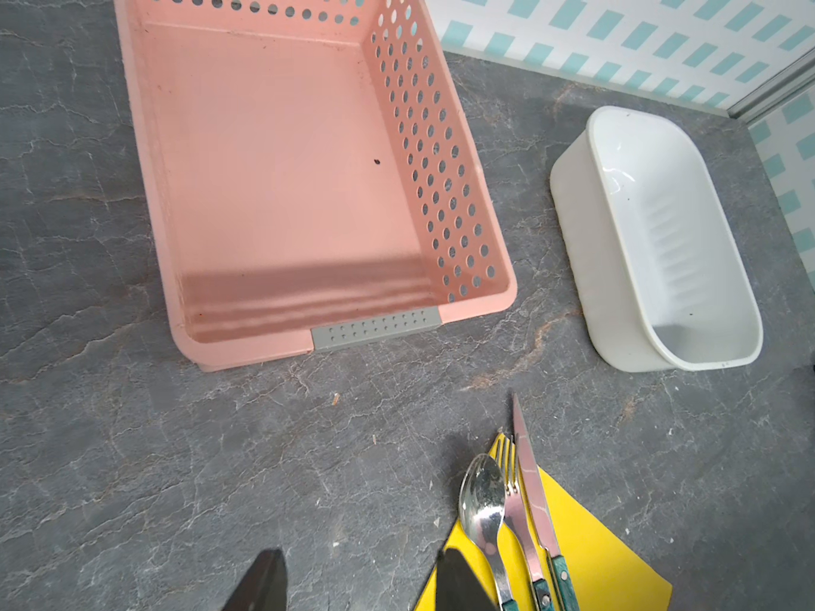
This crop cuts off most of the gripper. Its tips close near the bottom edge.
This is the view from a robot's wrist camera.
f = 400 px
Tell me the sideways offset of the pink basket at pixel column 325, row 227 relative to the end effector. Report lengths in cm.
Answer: 2.3 centimetres left
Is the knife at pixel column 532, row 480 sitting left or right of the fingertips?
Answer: right
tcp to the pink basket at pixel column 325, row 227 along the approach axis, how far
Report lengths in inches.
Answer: ~10.4 inches
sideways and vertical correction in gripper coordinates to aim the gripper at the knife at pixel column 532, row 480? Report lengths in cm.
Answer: 14.3 centimetres right and 14.9 centimetres down
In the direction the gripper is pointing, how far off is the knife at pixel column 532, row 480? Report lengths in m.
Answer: ~0.180 metres
